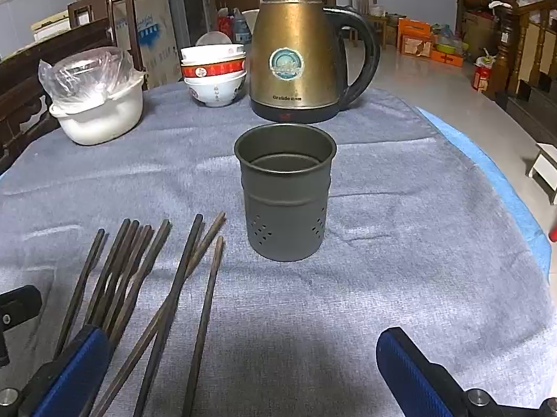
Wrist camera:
Which side edge of the frame is the dark chopstick at (180,276) farthest from: right or left?
right
Should someone behind the camera, looking the same way, grab the white pot at (110,120) with their left or right hand to avoid reaching across their body?
left
In a horizontally flipped copy of this photo, which side would the dark chopstick at (180,276) be on compared with the grey utensil cup at (285,160), right or left?
right
